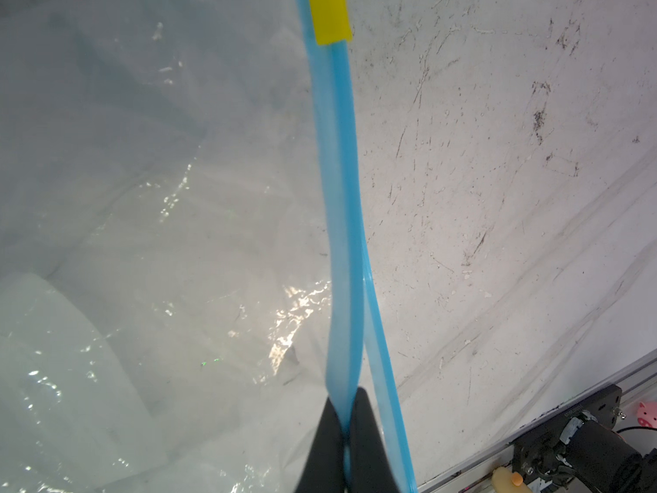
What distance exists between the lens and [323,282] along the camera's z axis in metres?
0.21

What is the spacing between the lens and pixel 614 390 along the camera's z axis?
1.277ft

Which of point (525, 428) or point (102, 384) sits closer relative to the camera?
point (102, 384)

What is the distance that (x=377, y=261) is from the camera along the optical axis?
22.2cm

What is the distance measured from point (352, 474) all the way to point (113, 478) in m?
0.21

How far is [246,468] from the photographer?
0.752 feet

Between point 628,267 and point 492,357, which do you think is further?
point 628,267

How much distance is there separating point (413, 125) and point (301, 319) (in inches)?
6.05

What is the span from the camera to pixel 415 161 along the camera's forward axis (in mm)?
213

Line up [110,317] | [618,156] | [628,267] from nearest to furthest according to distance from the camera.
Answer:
1. [110,317]
2. [618,156]
3. [628,267]

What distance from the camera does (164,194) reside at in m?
0.17

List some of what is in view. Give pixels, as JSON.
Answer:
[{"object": "zipper", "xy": [340, 163]}]

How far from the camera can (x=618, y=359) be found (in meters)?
0.39

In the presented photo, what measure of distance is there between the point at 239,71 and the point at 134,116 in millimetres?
58

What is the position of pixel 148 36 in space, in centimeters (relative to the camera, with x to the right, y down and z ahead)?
(-8.9, -9.8, 15.0)

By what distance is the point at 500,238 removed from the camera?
259mm

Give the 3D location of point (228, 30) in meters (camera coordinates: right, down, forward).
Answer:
(-0.053, -0.109, 0.159)

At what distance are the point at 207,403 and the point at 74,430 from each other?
0.07 meters
